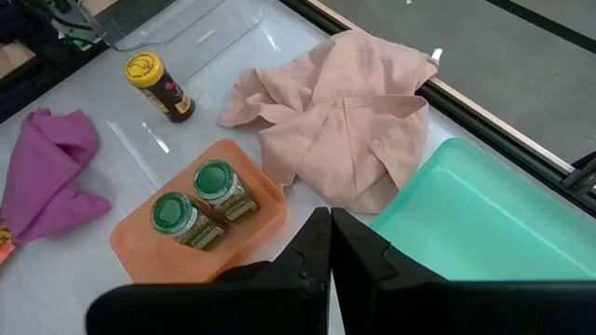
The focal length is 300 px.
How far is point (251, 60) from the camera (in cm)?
51.5
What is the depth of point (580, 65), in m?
1.392
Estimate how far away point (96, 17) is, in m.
0.588
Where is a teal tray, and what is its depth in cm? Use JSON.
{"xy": [470, 220], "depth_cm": 36.6}
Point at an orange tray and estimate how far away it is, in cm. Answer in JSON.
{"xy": [158, 261], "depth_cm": 37.1}
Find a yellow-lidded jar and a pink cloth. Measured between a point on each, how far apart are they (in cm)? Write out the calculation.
Yellow-lidded jar: pixel (147, 75), depth ≈ 38.7 cm
Pink cloth: pixel (345, 140), depth ≈ 41.1 cm
Gap across the image ≈ 27.0 cm
Depth gap = 41.1 - 38.7 = 2.4 cm
Total distance = √(gap across the image² + depth gap²) = √(27.0² + 2.4²) = 27.1 cm
